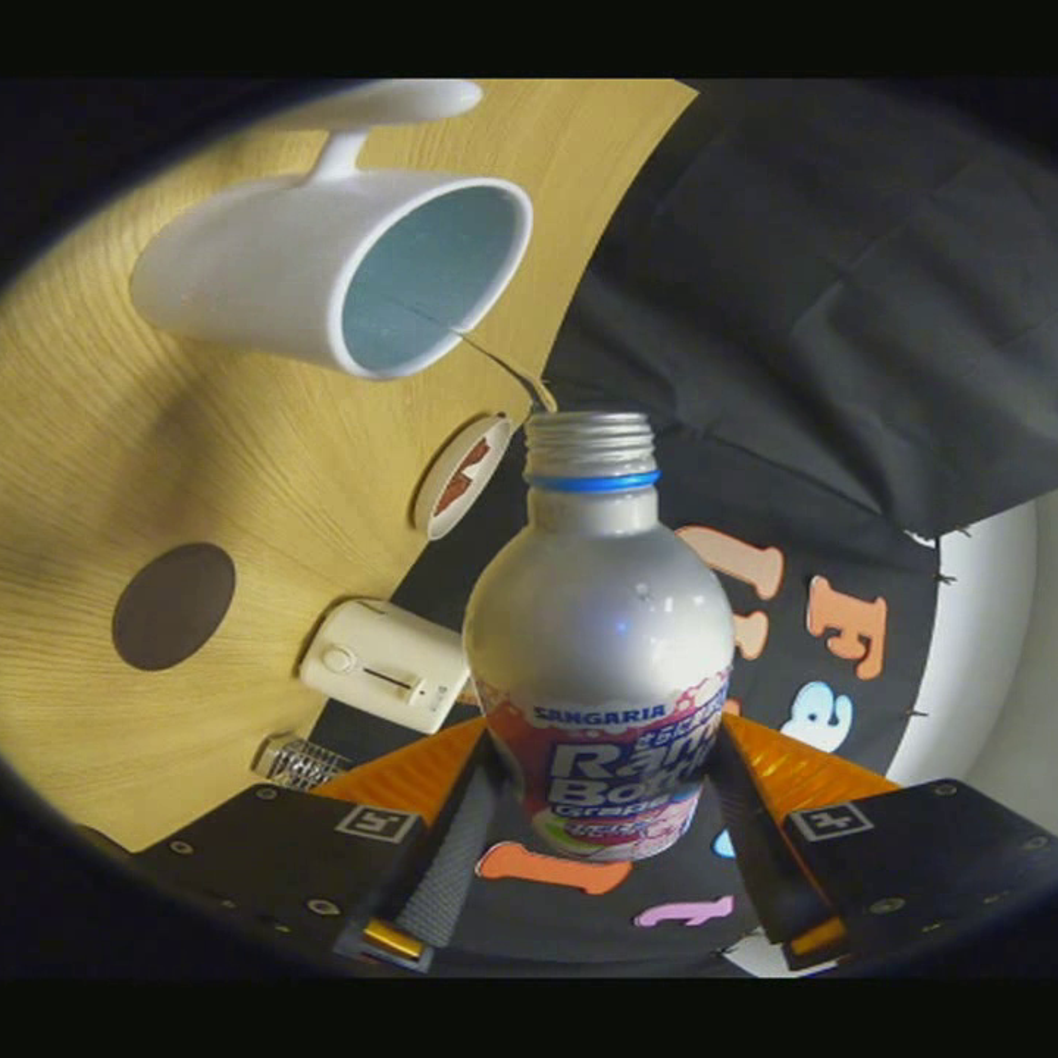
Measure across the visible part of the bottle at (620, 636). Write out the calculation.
Physical span: about 5.9 cm
Edge pixels: (465, 636), (733, 636)
Apparent span = 733 - 465 = 268 px
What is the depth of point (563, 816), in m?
0.111
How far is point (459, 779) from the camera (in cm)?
10.0
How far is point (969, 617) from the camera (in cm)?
143.7
